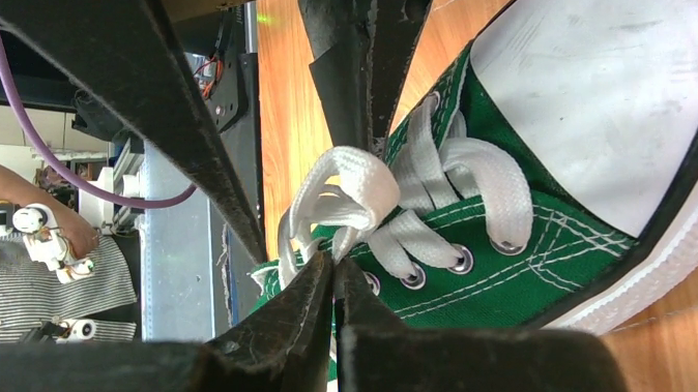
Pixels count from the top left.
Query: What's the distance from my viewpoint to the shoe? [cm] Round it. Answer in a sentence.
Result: In camera coordinates, the shoe has a depth of 10 centimetres.
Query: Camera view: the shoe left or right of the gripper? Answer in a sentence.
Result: With respect to the fingers, the shoe is located on the right.
